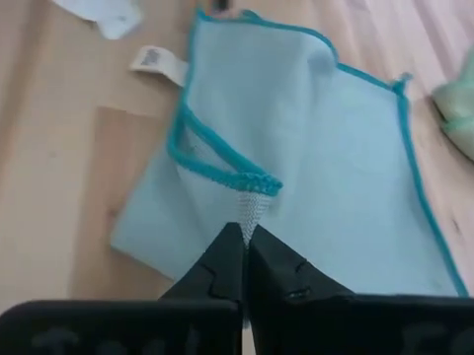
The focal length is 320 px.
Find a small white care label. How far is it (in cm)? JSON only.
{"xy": [156, 60], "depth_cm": 20.0}
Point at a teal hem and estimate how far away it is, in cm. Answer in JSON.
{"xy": [199, 167], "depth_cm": 16.1}
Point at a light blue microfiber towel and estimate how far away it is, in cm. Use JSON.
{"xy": [285, 157], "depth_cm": 19.6}
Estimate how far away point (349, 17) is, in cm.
31.9
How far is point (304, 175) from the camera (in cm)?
20.9
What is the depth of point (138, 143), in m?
0.173
